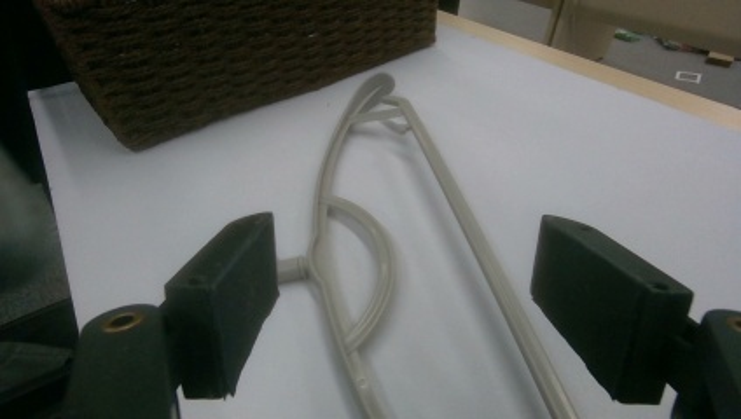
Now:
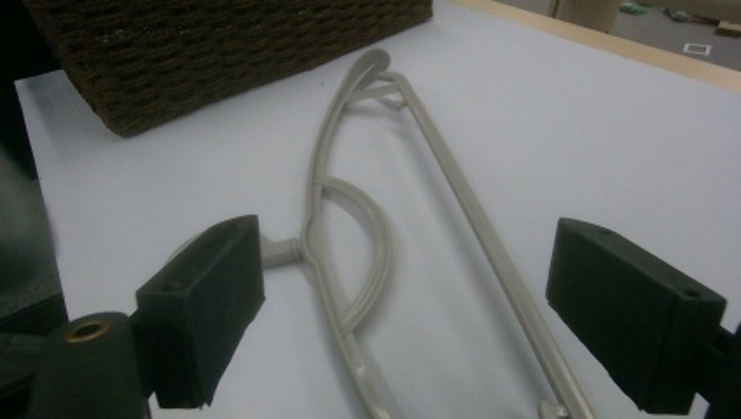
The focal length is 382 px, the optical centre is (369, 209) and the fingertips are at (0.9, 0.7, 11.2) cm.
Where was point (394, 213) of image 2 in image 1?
[397, 234]
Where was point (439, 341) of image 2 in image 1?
[439, 360]
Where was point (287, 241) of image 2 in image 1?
[294, 259]
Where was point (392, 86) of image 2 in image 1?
[396, 110]
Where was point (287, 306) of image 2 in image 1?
[294, 324]
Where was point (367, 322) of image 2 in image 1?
[371, 340]
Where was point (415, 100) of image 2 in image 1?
[418, 124]
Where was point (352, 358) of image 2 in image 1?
[357, 374]
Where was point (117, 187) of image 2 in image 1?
[128, 200]
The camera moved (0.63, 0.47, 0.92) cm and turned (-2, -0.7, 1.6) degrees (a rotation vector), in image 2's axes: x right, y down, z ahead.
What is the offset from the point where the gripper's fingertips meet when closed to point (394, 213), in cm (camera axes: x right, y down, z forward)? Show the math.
In image 1: (397, 234)
Lens distortion: small
Corrected for the turn = (397, 234) rotated by (2, 0.7, -1.6) degrees = (402, 220)
Shift in x = 402 - 394 = 8 px, too small to triangulate
Depth by eye ≈ 24.7 cm
Right of the camera = (x - centre x) × depth / focal length = (394 - 369) × 24.7 / 382 = 1.6 cm
Down from the camera = (y - centre y) × depth / focal length = (213 - 209) × 24.7 / 382 = 0.3 cm
Offset = (right, down, depth) - fingertips = (1.6, 0.3, 24.7) - (0.9, 0.7, 11.2) = (0.7, -0.4, 13.5) cm
Would closing now pinch that exact spot? no
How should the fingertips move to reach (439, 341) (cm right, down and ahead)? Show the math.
In image 1: (439, 360)
Lens distortion: small
Corrected for the turn = (439, 360) rotated by (2, 0.7, -1.6) degrees = (447, 343)
Shift in x = 447 - 439 = 8 px, too small to triangulate
Depth by eye ≈ 18.7 cm
Right of the camera = (x - centre x) × depth / focal length = (439 - 369) × 18.7 / 382 = 3.4 cm
Down from the camera = (y - centre y) × depth / focal length = (341 - 209) × 18.7 / 382 = 6.5 cm
Offset = (right, down, depth) - fingertips = (3.4, 6.5, 18.7) - (0.9, 0.7, 11.2) = (2.5, 5.8, 7.5) cm
Would closing now pinch that exact spot? no
